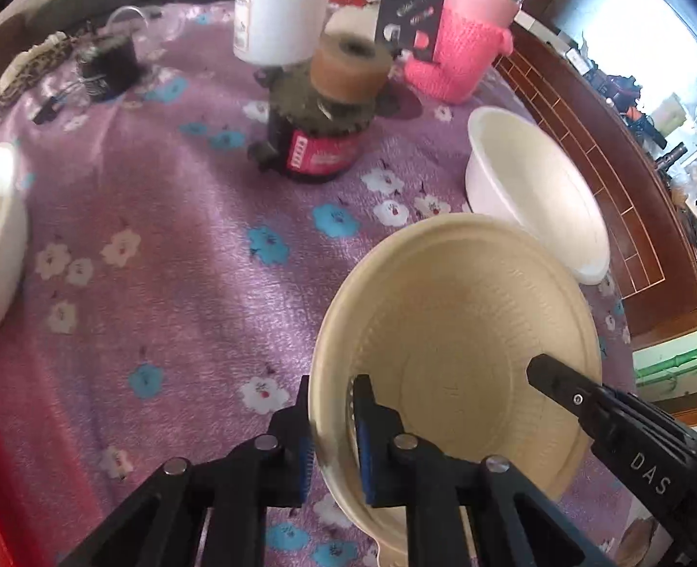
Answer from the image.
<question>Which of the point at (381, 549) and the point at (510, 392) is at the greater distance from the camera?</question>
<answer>point at (510, 392)</answer>
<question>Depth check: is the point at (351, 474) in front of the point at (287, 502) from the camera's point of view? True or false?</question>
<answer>False.</answer>
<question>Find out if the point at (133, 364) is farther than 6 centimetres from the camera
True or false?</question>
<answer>True.</answer>
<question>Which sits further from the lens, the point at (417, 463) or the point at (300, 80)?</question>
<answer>point at (300, 80)</answer>
